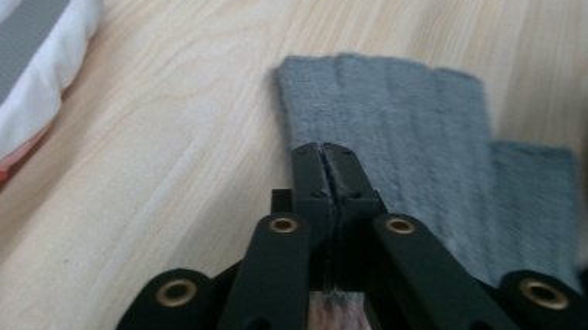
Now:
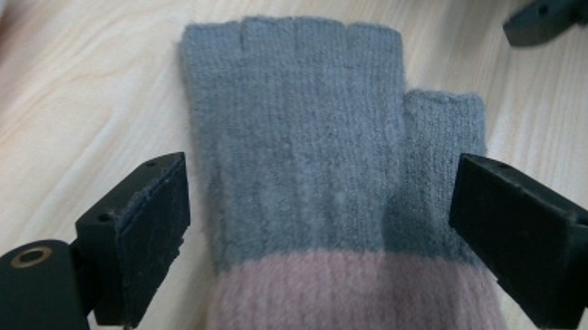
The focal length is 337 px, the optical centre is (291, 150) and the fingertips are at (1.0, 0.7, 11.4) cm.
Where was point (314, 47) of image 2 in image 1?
[407, 89]
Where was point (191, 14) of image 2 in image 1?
[265, 40]
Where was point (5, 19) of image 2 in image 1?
[94, 37]
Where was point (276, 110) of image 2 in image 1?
[380, 150]
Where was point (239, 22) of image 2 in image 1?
[334, 57]
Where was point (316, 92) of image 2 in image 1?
[414, 135]
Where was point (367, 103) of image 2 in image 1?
[461, 149]
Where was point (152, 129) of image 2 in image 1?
[233, 155]
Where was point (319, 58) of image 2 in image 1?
[412, 100]
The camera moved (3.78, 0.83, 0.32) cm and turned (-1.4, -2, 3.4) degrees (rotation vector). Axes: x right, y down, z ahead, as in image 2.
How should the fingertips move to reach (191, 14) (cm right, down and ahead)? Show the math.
Same point in image 1: (265, 40)
Lens distortion: small
With the camera's turn undone = (265, 40) rotated by (1.4, 2, -3.4) degrees = (270, 33)
Parallax in x = 270 - 191 = 79 px
Pixels from centre = 270 - 291 = -21 px
Depth = (focal length × move right - pixels from centre × move ahead) / parallax = (337 × 3.78 - (-21) × 0.32) / 79 = (1273.86 - (-6.72)) / 79 = 1280.58 / 79 = 16.2 cm
Right of the camera = (x - centre x) × depth / focal length = (191 - 291) × 16.2 / 337 = -4.8 cm
Down from the camera = (y - centre y) × depth / focal length = (14 - 150) × 16.2 / 337 = -6.5 cm
Offset = (right, down, depth) - fingertips = (-4.8, -6.5, 16.2) - (1.0, 0.7, 11.4) = (-5.8, -7.2, 4.8) cm
Between the fingers? no
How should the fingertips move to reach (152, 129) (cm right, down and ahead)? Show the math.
Same point in image 1: (233, 155)
Lens distortion: small
With the camera's turn undone = (233, 155) rotated by (1.4, 2, -3.4) degrees = (245, 150)
Parallax in x = 245 - 152 = 93 px
Pixels from centre = 245 - 291 = -46 px
Depth = (focal length × move right - pixels from centre × move ahead) / parallax = (337 × 3.78 - (-46) × 0.32) / 93 = (1273.86 - (-14.72)) / 93 = 1288.58 / 93 = 13.9 cm
Right of the camera = (x - centre x) × depth / focal length = (152 - 291) × 13.9 / 337 = -5.7 cm
Down from the camera = (y - centre y) × depth / focal length = (129 - 150) × 13.9 / 337 = -0.9 cm
Offset = (right, down, depth) - fingertips = (-5.7, -0.9, 13.9) - (1.0, 0.7, 11.4) = (-6.7, -1.6, 2.5) cm
Between the fingers? no
